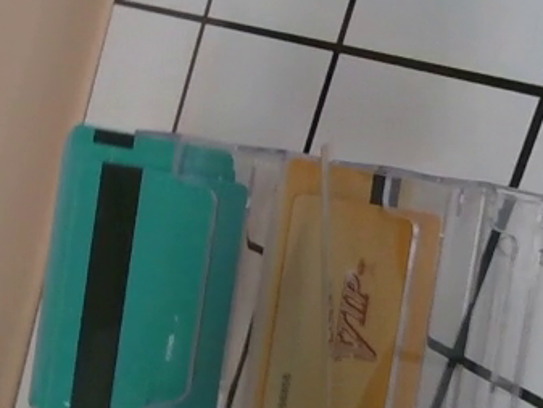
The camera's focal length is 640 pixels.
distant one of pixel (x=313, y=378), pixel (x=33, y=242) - pixel (x=33, y=242)
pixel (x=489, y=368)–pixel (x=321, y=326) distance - 0.069 m
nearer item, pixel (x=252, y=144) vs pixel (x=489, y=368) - pixel (x=489, y=368)
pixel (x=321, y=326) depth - 0.194 m
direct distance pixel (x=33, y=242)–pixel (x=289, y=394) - 0.321 m
